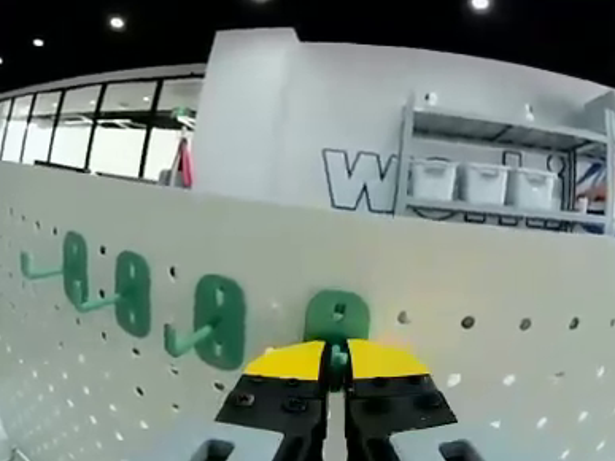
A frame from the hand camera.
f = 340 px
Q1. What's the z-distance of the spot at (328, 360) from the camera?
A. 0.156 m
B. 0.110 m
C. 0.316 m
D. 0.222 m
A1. B

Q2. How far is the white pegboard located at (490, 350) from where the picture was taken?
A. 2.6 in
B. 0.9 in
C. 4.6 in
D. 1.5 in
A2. C

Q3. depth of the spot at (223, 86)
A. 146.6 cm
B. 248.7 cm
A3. B

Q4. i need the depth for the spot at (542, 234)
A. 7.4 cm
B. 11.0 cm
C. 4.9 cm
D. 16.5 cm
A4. B

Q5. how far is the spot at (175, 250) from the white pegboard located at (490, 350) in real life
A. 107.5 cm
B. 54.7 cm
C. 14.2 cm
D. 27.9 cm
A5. C

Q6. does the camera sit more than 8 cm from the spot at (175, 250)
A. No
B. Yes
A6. B

